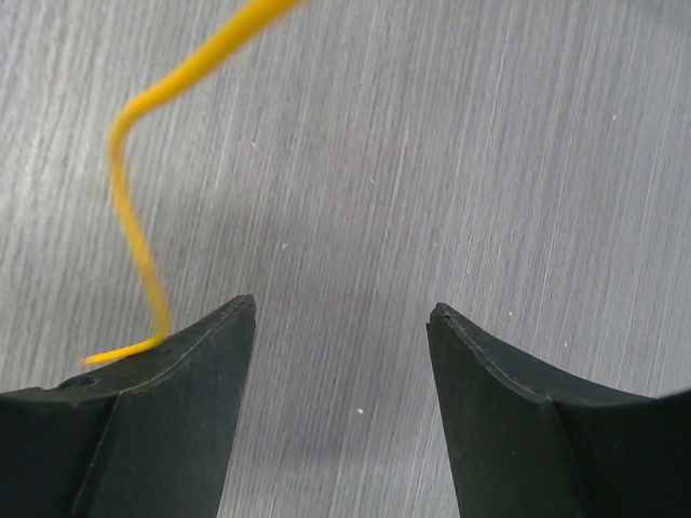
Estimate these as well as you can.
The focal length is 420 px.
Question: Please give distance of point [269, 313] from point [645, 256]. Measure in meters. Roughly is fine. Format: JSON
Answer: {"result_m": 0.28}

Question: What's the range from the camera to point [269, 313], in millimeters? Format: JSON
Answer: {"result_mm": 185}

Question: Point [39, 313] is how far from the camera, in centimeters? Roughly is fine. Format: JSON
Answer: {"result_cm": 15}

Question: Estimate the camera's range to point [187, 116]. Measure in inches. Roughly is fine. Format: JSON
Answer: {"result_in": 6}

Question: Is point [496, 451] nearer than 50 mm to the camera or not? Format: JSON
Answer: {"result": false}

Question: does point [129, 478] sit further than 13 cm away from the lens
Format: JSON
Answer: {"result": false}

